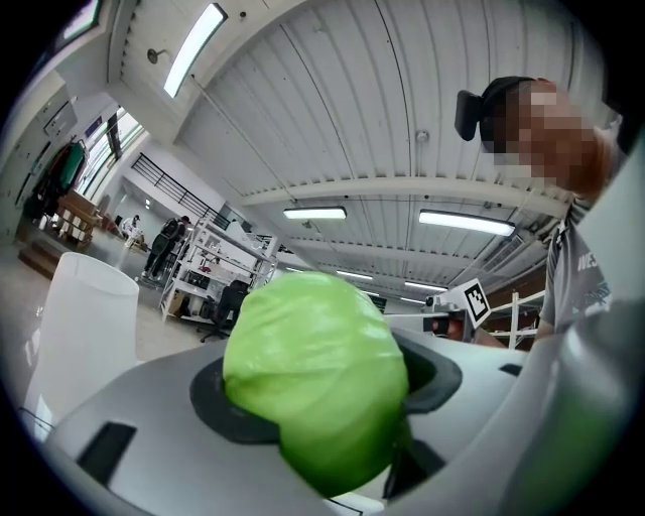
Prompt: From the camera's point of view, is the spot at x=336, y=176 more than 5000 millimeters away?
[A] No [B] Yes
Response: A

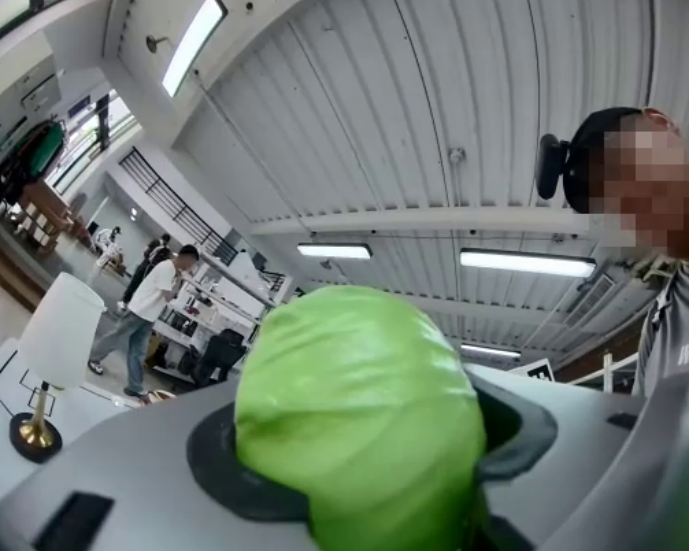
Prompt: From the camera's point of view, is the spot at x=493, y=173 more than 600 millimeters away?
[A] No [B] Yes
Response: B

